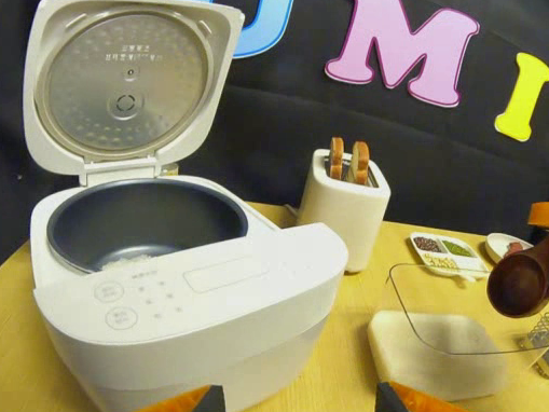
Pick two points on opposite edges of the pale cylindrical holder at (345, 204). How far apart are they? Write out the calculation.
Actual size ≈ 13.0 cm
Opposite edges: (301, 200), (381, 222)
Apparent size = √((381 − 301)² + (222 − 200)²) = 83 px
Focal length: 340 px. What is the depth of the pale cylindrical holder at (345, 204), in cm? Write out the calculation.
Distance = focal length × actual size / apparent size = 340 × 13.0 / 83 = 53.3 cm
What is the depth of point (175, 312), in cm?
18.0
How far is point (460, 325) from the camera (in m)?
0.467
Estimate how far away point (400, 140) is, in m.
0.761
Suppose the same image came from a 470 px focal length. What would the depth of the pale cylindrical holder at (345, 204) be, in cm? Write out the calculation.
Distance = focal length × actual size / apparent size = 470 × 13.0 / 83 = 73.6 cm
